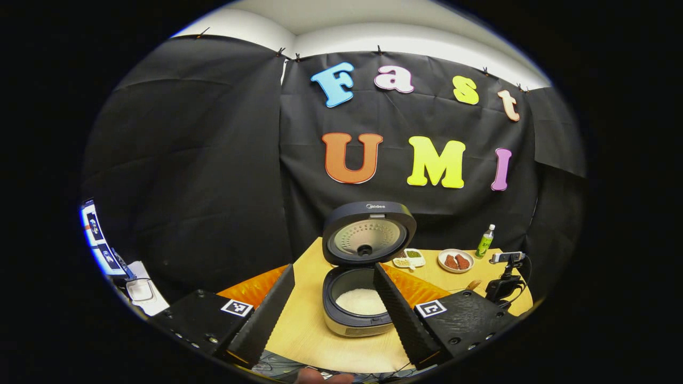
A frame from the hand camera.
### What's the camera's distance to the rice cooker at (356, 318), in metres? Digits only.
0.267

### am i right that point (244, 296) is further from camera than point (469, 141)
no

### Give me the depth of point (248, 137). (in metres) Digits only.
0.713

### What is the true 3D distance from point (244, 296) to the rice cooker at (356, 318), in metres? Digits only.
0.303

